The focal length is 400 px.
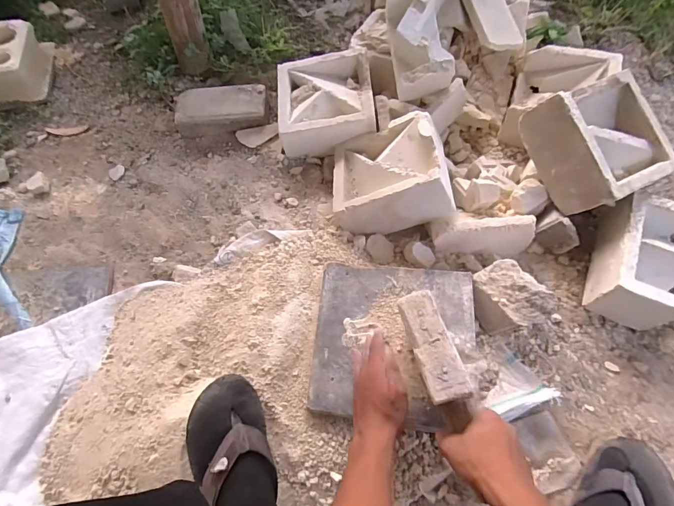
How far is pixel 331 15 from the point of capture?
3.867 feet

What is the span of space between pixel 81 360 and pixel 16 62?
2.786ft

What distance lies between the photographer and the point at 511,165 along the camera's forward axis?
869 mm

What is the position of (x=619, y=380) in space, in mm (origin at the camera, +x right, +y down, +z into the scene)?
(446, 203, 684)

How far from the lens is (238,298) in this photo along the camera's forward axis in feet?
2.256

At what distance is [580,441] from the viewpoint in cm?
63.5

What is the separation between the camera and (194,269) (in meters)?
0.756

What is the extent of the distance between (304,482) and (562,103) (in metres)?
0.716

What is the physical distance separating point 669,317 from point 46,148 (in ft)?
4.352

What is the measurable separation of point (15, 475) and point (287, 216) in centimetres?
61.8

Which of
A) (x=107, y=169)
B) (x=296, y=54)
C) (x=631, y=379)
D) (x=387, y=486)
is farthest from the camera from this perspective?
(x=296, y=54)

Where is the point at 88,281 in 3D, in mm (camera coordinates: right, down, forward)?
(-491, 57, 751)

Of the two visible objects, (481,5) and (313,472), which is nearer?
(313,472)

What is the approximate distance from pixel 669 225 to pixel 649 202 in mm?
61

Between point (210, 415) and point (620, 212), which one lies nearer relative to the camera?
point (210, 415)

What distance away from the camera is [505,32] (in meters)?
0.927

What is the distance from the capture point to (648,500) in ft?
1.837

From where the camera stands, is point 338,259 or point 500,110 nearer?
point 338,259

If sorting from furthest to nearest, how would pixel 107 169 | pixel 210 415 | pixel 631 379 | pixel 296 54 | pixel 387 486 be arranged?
pixel 296 54
pixel 107 169
pixel 631 379
pixel 210 415
pixel 387 486

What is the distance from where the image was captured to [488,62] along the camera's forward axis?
985mm

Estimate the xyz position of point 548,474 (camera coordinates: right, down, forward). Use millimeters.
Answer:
(303, 320, 611)

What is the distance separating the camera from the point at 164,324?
671 mm

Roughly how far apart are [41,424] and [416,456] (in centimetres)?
59.5
